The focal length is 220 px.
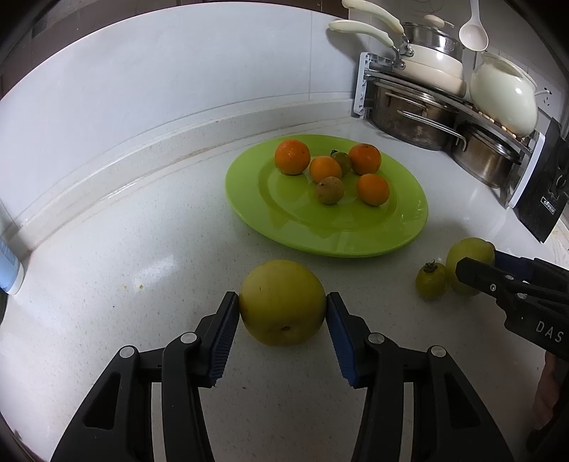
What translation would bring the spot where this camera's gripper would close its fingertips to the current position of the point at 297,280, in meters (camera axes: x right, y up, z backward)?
(0.008, 0.015, 0.020)

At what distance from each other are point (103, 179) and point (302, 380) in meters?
0.335

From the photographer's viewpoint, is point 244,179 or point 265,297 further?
point 244,179

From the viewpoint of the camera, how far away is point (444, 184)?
26.3cm

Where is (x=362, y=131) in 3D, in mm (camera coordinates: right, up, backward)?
(159, 220, -377)

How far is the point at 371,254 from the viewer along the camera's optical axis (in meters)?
0.154

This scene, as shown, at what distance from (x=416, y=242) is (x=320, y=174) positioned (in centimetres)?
11.8

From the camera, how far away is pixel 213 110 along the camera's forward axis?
28.3 centimetres

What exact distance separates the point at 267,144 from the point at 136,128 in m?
0.193

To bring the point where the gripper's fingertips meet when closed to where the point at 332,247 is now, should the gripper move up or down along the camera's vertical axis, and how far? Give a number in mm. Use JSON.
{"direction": "up", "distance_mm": 31}

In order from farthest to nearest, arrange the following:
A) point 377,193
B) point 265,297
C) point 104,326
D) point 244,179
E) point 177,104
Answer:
point 177,104 > point 244,179 > point 377,193 > point 104,326 > point 265,297

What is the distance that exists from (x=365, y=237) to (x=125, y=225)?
0.811ft

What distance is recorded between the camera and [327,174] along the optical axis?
0.691 ft

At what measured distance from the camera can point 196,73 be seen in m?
0.225

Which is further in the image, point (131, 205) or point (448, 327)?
point (131, 205)

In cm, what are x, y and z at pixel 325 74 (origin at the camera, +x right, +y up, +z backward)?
(8.6, 33.7, -34.2)

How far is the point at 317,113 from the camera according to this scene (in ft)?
1.256

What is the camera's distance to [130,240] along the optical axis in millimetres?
188

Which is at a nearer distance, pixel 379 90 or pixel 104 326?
pixel 104 326

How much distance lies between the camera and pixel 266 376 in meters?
0.115

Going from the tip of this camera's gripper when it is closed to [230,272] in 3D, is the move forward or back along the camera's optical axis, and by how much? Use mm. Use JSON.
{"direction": "forward", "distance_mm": 35}

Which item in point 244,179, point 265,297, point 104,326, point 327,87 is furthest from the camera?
point 327,87

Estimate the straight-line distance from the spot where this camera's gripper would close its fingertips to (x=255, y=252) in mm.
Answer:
59

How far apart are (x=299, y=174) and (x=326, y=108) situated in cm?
25.7

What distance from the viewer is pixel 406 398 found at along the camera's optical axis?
0.319ft

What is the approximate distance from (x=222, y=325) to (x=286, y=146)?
19.5 centimetres

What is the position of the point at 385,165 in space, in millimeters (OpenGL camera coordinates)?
(134, 99, -250)
